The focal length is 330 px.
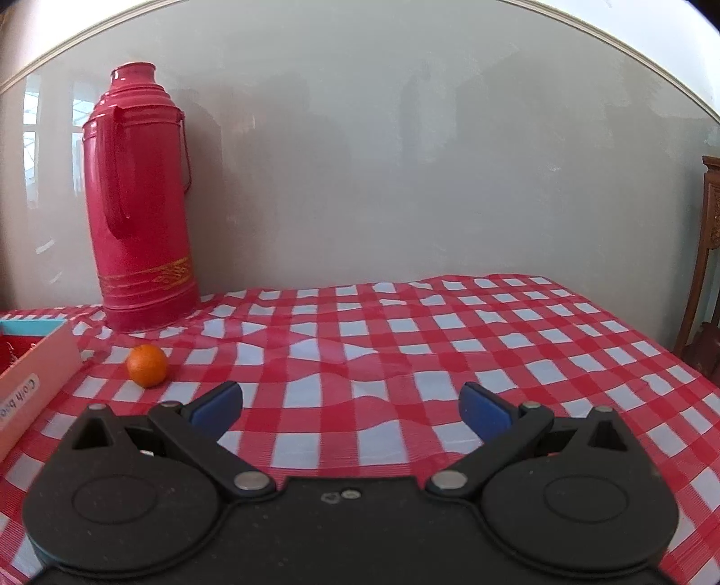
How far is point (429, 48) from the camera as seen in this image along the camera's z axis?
0.401m

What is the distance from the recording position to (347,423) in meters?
0.226

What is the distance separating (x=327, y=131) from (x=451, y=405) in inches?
15.97

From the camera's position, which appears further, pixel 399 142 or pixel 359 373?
pixel 399 142

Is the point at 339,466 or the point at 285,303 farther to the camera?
the point at 285,303

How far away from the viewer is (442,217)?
50.2cm

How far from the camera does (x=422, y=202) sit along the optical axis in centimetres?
49.2

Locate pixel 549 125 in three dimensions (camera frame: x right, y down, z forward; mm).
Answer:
(347, -317, 451)

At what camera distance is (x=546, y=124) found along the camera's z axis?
45.1 cm

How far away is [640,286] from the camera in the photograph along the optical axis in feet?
1.897

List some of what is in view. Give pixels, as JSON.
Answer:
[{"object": "wooden chair", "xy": [703, 270]}]

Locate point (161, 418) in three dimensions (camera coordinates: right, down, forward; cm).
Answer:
(-5.1, 3.0, 7.5)

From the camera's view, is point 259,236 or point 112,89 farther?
point 259,236

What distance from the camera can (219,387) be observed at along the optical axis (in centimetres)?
11.5

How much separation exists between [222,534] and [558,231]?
0.648m

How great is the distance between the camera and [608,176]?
48.6 centimetres

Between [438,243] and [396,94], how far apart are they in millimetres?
246

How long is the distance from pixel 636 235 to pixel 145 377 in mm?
892
